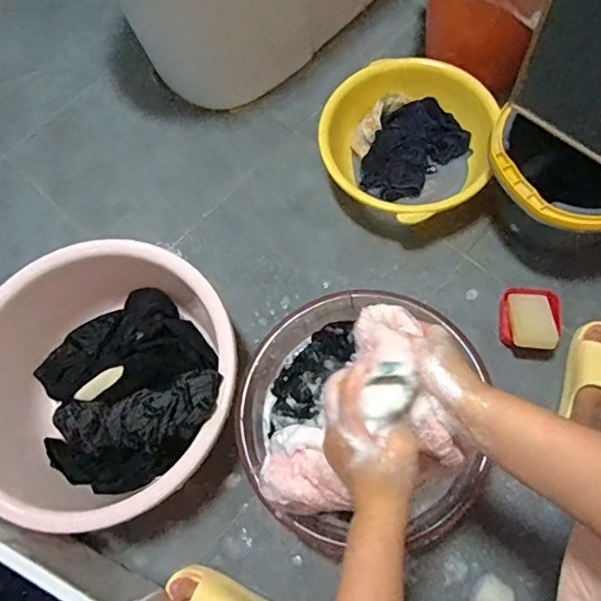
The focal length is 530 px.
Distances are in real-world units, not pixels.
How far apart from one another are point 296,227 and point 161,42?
1.339 feet

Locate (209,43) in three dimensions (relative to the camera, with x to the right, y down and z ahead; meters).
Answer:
(-0.161, -0.461, 0.959)

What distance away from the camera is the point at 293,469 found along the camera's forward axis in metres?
0.556

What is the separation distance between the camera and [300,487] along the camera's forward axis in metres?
0.547

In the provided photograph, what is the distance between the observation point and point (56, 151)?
1.049m

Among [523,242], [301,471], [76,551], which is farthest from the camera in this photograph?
[523,242]

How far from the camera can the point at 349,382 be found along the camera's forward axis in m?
0.422

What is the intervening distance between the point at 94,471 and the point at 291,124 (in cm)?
68.3

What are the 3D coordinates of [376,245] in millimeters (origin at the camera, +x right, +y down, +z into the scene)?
(132, -95, 899)

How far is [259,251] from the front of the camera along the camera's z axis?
939 millimetres

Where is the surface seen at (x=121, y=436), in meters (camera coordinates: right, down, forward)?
(-0.238, 0.181, 0.723)

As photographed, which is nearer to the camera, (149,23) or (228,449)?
(228,449)

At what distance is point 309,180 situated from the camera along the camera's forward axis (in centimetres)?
95.7

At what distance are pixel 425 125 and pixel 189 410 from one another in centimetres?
62.2

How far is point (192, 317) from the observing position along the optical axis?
0.893 metres

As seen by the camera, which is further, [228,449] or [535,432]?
[228,449]

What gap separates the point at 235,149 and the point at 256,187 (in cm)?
9.3

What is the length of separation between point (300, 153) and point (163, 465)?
585 millimetres

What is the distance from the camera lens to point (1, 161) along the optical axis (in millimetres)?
1045

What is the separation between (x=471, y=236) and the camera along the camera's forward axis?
88.5 cm

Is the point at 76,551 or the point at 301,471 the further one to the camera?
the point at 76,551

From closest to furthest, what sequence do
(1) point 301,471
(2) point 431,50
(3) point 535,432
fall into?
(3) point 535,432 → (1) point 301,471 → (2) point 431,50

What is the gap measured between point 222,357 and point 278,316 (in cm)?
18.8
